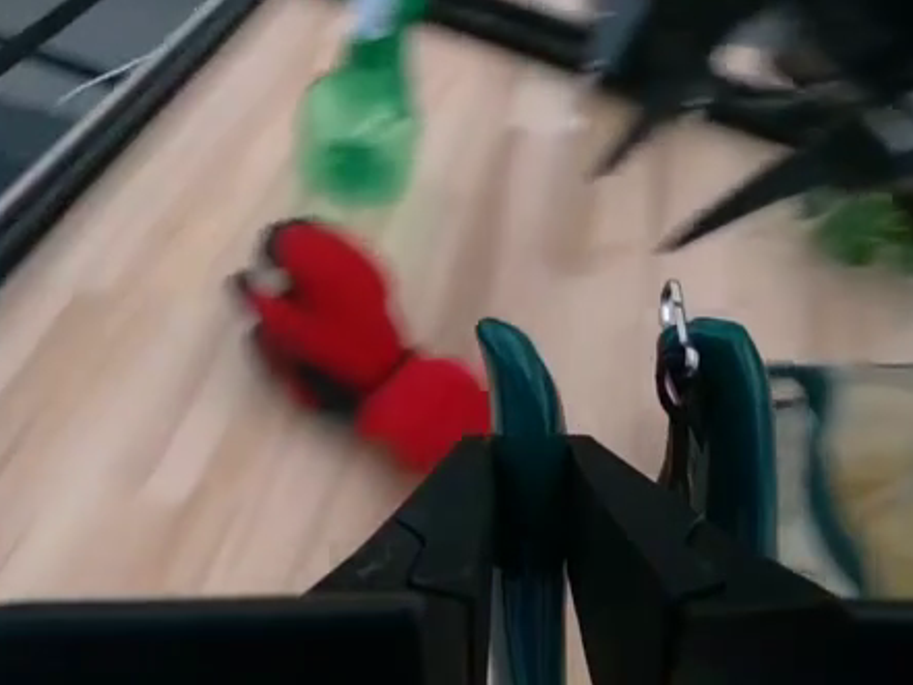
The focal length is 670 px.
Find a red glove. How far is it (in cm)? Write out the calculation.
Position in the image: (413, 400)
Edge pixels: (299, 399), (390, 318)
Size in the image = √((390 − 299)² + (399 − 318)²) = 122 px
Real size ≈ 6.8 cm
Depth = focal length × real size / size in the image = 670 × 6.8 / 122 = 37.3 cm
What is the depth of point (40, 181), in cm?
43.1
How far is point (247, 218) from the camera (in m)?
0.472
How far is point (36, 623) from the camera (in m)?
0.036
